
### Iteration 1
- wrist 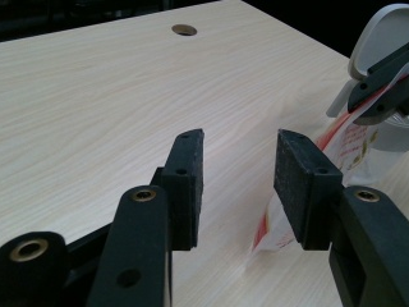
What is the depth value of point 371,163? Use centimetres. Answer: 30.0
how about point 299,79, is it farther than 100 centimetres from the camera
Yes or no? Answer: no

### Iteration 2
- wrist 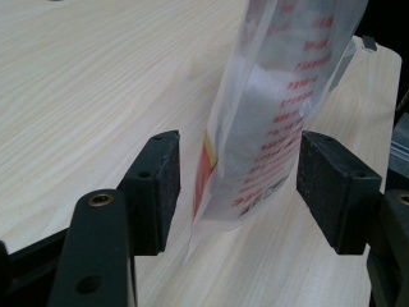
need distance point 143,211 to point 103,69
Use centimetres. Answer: 29.1
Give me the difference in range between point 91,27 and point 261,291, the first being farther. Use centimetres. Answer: 19.1
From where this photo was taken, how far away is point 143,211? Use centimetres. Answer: 8.1

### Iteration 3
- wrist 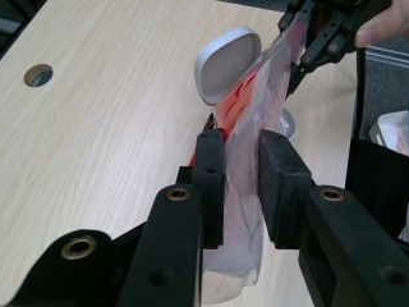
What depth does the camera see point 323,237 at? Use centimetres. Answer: 6.5
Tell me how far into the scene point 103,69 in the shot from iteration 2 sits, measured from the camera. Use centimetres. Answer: 33.0
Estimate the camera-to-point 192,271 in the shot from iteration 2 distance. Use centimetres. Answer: 19.8
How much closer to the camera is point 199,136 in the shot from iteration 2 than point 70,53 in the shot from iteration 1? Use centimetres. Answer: 15.0
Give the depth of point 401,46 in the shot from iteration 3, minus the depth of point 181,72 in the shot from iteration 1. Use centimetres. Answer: 76.2
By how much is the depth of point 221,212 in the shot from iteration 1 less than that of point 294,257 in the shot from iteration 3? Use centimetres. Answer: 5.1
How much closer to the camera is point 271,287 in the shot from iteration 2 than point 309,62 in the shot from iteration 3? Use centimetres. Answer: 3.6
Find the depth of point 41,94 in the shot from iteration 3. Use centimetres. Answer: 46.9
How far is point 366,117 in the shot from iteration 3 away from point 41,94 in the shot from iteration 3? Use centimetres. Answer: 110.8
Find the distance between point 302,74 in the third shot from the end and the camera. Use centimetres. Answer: 49.6
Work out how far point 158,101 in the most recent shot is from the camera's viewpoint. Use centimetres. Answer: 44.4
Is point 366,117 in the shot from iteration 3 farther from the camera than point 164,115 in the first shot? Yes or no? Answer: yes
